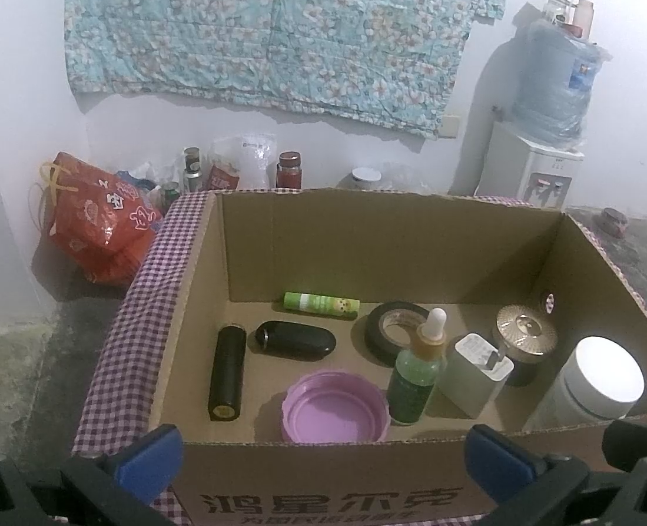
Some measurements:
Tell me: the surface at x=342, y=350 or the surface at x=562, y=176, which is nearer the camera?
The surface at x=342, y=350
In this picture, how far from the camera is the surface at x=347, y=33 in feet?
Approximately 4.2 feet
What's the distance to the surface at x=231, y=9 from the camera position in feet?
Approximately 3.9 feet
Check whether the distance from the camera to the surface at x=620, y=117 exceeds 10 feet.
No
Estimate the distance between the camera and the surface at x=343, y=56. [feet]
Approximately 4.4 feet
